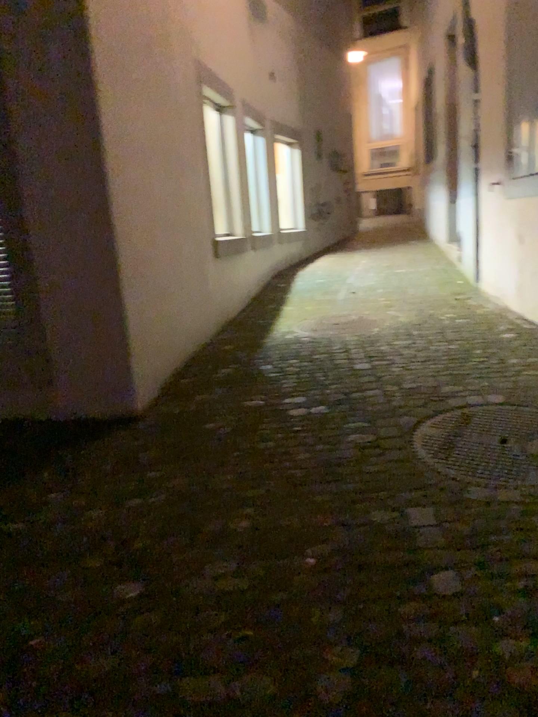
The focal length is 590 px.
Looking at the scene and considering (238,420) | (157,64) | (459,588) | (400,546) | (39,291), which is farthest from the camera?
(157,64)

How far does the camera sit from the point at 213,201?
4766 mm

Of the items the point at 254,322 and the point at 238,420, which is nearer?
the point at 238,420

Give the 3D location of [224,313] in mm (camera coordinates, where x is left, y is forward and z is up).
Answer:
(364, 4953, 308)

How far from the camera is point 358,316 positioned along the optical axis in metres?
4.67

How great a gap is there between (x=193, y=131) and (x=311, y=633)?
3.59 m

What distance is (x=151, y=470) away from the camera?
2.58m

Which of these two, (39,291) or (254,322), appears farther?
(254,322)

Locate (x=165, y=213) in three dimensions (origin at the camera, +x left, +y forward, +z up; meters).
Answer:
(0.64, 3.69, 0.86)

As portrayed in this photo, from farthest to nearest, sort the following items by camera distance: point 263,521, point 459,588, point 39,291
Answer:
1. point 39,291
2. point 263,521
3. point 459,588

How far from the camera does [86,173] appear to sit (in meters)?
2.95

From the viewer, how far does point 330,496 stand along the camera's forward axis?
2207 mm

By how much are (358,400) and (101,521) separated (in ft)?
4.55

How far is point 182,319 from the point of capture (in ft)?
13.0

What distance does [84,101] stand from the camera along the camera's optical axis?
287cm

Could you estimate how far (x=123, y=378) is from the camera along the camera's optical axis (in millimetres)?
3127

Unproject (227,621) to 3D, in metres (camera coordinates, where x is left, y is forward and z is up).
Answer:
(0.11, 1.65, -0.75)

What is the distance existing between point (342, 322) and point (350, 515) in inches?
103

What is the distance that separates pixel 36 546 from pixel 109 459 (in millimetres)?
637

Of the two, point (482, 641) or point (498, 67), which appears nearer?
point (482, 641)

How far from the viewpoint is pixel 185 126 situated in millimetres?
4059

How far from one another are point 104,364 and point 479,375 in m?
2.00

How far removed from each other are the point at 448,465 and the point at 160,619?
124 centimetres
